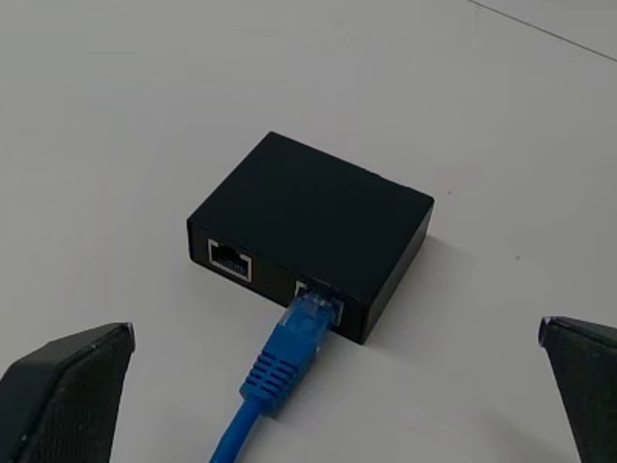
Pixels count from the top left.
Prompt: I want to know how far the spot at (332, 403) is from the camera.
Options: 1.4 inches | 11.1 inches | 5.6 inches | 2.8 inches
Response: 5.6 inches

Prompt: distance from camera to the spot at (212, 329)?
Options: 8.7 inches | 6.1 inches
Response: 6.1 inches

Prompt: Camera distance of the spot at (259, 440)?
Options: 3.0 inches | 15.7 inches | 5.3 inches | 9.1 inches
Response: 5.3 inches

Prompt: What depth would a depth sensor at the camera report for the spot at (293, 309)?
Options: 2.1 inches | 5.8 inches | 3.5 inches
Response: 5.8 inches

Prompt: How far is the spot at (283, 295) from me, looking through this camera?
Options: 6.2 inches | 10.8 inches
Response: 6.2 inches

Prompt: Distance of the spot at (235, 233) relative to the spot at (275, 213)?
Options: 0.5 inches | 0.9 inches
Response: 0.5 inches

